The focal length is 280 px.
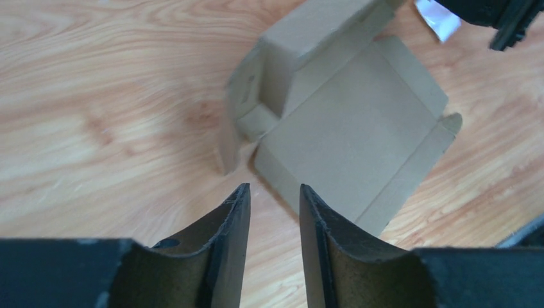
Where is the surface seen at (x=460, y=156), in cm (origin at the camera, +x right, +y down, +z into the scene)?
(24.2, -0.1, 36.3)

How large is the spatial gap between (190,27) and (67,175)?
17.2cm

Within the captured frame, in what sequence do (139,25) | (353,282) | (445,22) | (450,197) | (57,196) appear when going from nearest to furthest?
(353,282) → (57,196) → (139,25) → (450,197) → (445,22)

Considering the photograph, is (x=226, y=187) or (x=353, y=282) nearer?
(x=353, y=282)

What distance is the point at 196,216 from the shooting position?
25.1 centimetres

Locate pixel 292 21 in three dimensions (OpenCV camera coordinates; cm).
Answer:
(0.8, -7.4, 15.1)

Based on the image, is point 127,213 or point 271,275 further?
point 271,275

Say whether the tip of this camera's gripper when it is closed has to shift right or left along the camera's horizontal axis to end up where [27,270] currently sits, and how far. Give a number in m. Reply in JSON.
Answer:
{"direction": "left", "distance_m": 0.026}

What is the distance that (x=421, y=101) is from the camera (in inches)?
13.90

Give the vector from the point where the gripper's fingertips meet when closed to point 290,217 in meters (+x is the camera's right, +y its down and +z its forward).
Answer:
(0.015, 0.043, 0.130)

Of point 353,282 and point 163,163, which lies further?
point 163,163

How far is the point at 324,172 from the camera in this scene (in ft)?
0.975

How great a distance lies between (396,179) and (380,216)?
4.8 centimetres

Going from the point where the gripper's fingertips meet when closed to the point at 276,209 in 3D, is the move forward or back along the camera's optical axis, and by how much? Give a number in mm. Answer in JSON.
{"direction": "forward", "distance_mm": 126}

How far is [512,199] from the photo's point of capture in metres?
0.385

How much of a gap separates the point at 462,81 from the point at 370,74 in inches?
6.04

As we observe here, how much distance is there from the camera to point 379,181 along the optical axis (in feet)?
1.044

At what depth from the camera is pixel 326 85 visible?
311 millimetres

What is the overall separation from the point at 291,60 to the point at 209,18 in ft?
0.593

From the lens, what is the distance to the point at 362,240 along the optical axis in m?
0.077

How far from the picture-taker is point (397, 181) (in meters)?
0.326

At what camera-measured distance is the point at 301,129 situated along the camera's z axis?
295mm

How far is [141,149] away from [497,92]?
47.8cm

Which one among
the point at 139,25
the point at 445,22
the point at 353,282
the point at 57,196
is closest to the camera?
the point at 353,282

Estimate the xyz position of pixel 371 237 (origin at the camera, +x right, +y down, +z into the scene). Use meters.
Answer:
(0.028, 0.024, 0.083)

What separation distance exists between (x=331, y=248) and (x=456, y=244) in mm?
356

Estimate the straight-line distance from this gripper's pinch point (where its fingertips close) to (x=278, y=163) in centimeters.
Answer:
13.3
